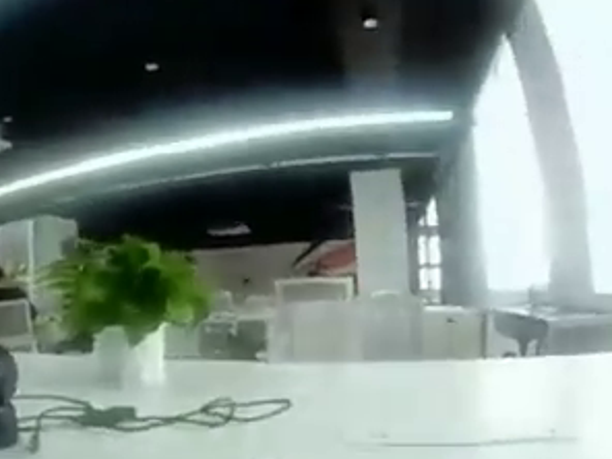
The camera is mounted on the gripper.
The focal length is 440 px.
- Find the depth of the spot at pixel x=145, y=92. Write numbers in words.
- Three hundred thirty-six centimetres
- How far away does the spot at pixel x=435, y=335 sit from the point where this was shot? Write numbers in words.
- Two hundred seventy-eight centimetres
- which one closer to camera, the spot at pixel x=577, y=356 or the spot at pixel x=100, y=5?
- The spot at pixel x=577, y=356
